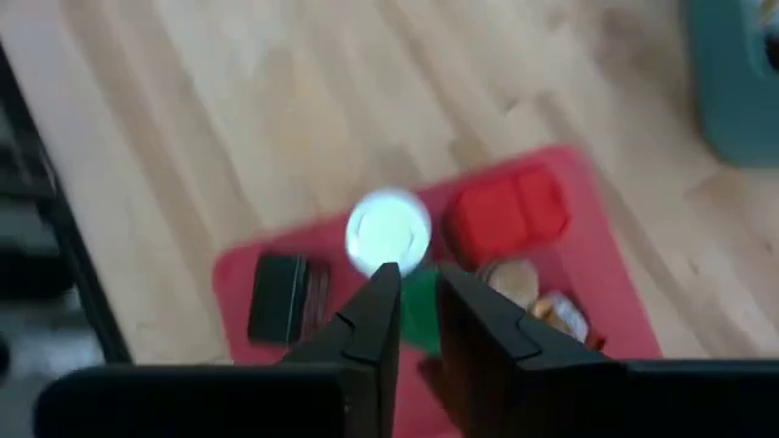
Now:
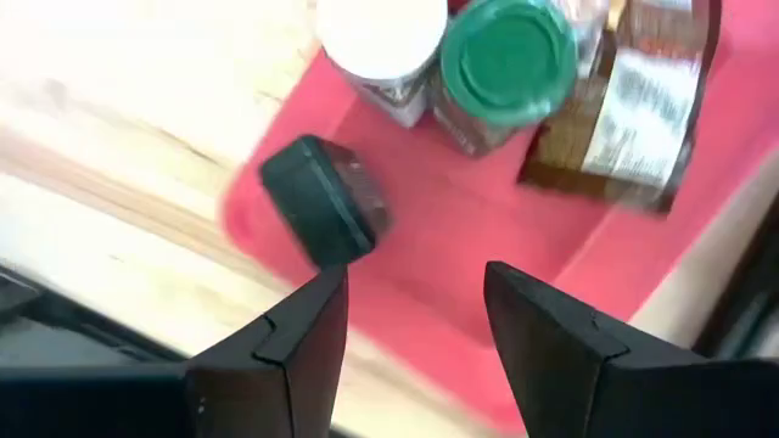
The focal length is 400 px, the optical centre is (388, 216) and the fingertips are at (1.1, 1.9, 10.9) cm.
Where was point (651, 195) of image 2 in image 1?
out of view
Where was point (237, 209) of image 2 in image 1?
[229, 265]
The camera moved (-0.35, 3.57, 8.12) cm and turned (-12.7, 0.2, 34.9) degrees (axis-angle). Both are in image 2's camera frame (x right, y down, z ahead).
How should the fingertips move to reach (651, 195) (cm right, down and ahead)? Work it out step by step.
Same point in image 1: out of view, so can't triangulate
Estimated depth ≈ 19.2 cm
Right of the camera ≈ 12.8 cm
Down from the camera ≈ -1.0 cm
From the fingertips = (right, down, depth) - fingertips = (12.8, -1.0, 19.2) - (1.1, 1.9, 10.9) = (11.7, -2.9, 8.3) cm
Would the fingertips close on that exact spot? no
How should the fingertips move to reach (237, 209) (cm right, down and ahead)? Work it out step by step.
Same point in image 1: (229, 265)
Lens distortion: small
Corrected for the turn = (229, 265) rotated by (12.7, -0.2, -34.9) degrees = (261, 262)
Parallax in y = 262 - 209 = 53 px
Pixels from centre = 262 - 216 = 46 px
Depth = (focal length · move down - pixels from centre · move ahead) / parallax = (400 · 3.57 - 46 · 8.12) / 53 = (1428 - 373.52) / 53 = 1054.48 / 53 = 19.9 cm
Right of the camera = (x - centre x) · depth / focal length = (237 - 388) · 19.9 / 400 = -7.5 cm
Down from the camera = (y - centre y) · depth / focal length = (209 - 216) · 19.9 / 400 = -0.3 cm
From the fingertips = (right, down, depth) - fingertips = (-7.5, -0.3, 19.9) - (1.1, 1.9, 10.9) = (-8.6, -2.2, 9.0) cm
Would the fingertips close on that exact spot? no
